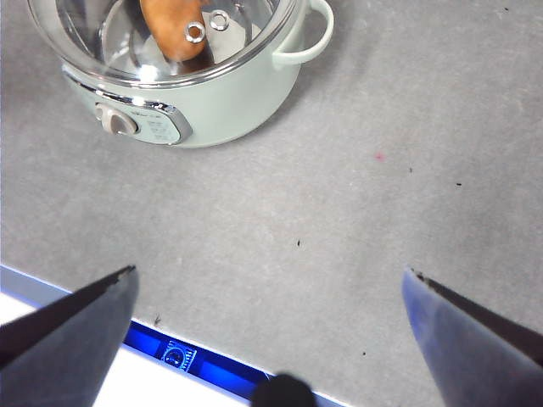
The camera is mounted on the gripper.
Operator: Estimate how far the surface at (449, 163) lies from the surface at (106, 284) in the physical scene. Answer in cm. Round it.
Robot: Around 40 centimetres.
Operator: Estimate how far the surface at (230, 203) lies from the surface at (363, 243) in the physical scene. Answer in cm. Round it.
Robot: Around 15 centimetres.
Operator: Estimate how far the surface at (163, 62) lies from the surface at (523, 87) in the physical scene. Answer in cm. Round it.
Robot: Around 42 centimetres.
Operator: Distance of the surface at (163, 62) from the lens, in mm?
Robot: Around 438 millimetres.
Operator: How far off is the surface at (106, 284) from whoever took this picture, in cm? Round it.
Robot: Around 11 centimetres.
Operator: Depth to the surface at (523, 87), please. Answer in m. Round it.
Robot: Around 0.45 metres.
